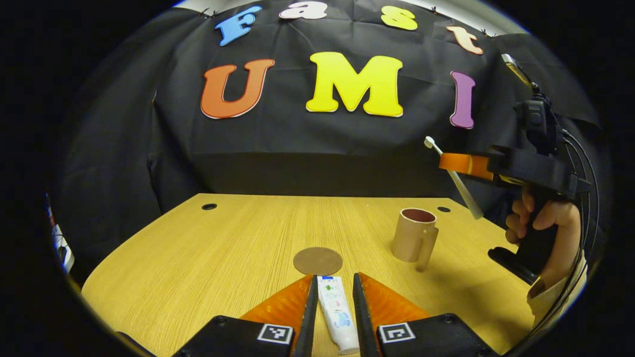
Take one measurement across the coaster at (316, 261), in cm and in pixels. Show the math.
True size ≈ 8.8 cm
Opposite edges: (293, 261), (342, 261)
Size in pixels = 342 - 293 = 49 px
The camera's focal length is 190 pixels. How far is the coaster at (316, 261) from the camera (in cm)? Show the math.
Distance = focal length × true size / size in pixels = 190 × 8.8 / 49 = 34.1 cm
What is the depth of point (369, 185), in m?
0.675
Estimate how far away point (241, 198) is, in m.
0.599
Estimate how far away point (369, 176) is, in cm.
66.2
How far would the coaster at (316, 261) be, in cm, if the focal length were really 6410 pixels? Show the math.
Distance = focal length × true size / size in pixels = 6410 × 8.8 / 49 = 1151.2 cm
